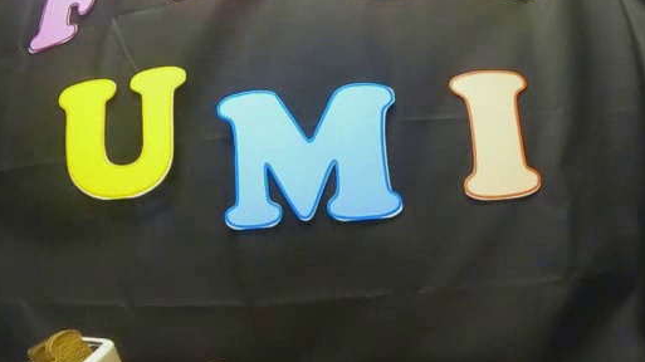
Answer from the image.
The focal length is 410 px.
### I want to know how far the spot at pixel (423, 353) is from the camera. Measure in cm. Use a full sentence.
The z-distance from the camera to the spot at pixel (423, 353) is 72.8 cm.

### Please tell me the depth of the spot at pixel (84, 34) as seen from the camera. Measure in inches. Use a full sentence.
The spot at pixel (84, 34) sits 33.8 in from the camera.

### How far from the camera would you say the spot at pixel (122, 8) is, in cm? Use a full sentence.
The distance between the lens and the spot at pixel (122, 8) is 86.5 cm.

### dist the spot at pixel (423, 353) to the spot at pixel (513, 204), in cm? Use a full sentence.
Between the spot at pixel (423, 353) and the spot at pixel (513, 204), the distance is 39.0 cm.

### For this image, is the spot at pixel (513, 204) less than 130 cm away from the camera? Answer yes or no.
yes

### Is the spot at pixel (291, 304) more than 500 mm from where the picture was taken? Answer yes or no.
yes

